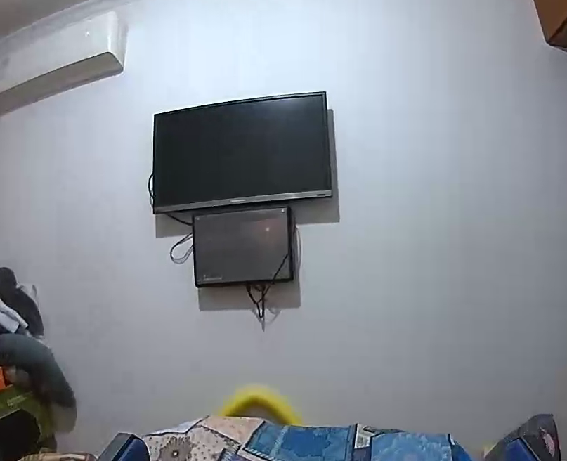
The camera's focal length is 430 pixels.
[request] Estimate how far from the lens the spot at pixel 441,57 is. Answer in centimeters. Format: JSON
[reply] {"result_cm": 173.0}
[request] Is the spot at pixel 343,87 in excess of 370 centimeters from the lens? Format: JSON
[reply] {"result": false}
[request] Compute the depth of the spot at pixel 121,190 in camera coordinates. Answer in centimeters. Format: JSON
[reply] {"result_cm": 184.9}
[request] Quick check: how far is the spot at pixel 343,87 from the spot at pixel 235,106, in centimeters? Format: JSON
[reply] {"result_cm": 45.4}
